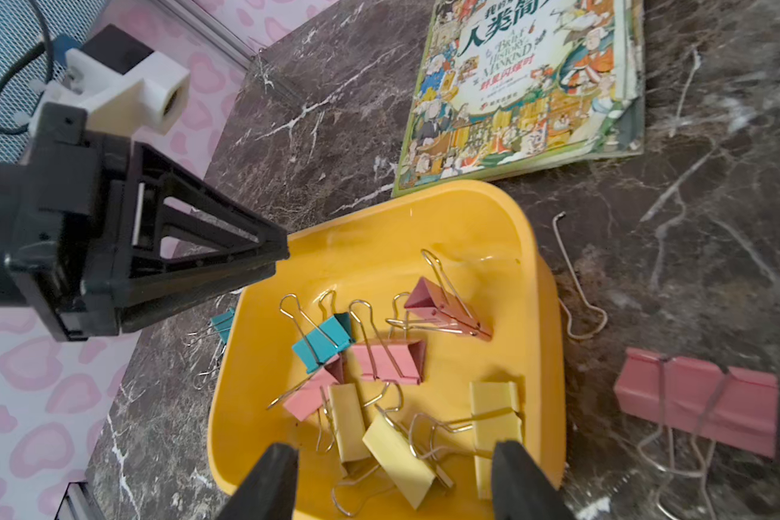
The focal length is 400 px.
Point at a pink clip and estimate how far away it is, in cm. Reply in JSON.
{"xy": [696, 401], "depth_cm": 15.5}
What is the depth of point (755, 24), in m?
0.208
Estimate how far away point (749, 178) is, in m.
0.185
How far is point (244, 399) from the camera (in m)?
0.303
